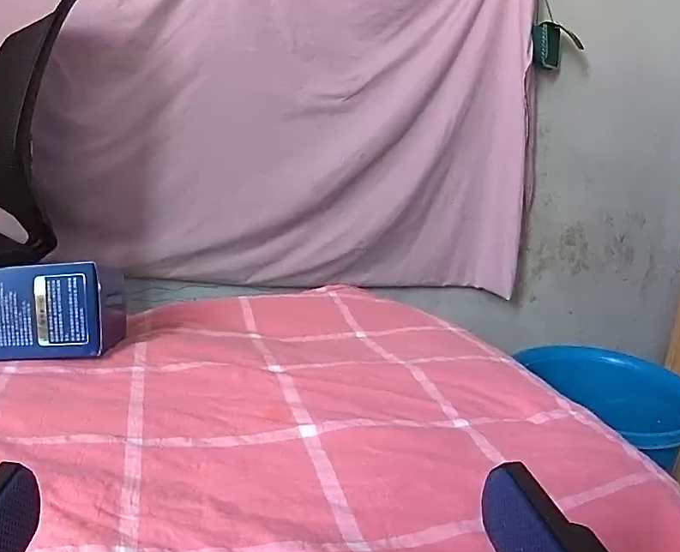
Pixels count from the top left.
<question>How far away does point (584, 324) sit from the point where this was shot?</question>
<answer>166.0 centimeters</answer>
<question>Checking: how far is the dark blue carton located at (9, 310) from my camera right now?</question>
<answer>34.2 centimeters</answer>
<question>Which is nearest the camera out of the pink checked cloth located at (234, 509) and the pink sheet located at (200, 81)?</question>
<answer>the pink checked cloth</answer>
<question>What depth would a depth sensor at the camera report for point (104, 154)?</question>
<answer>112.2 centimeters</answer>
<question>does the camera sit more than 200 centimeters from point (568, 99)
Answer yes or no.</question>
<answer>no</answer>
<question>What distance is point (83, 549) from the camera at?</question>
<answer>18.3 centimeters</answer>
<question>Can you tell me whether point (506, 9) or point (126, 473) is closer to the camera?</question>
<answer>point (126, 473)</answer>
<question>Tell me how far into the scene point (482, 471) sits, measured from the camera.</question>
<answer>27.4 centimeters</answer>
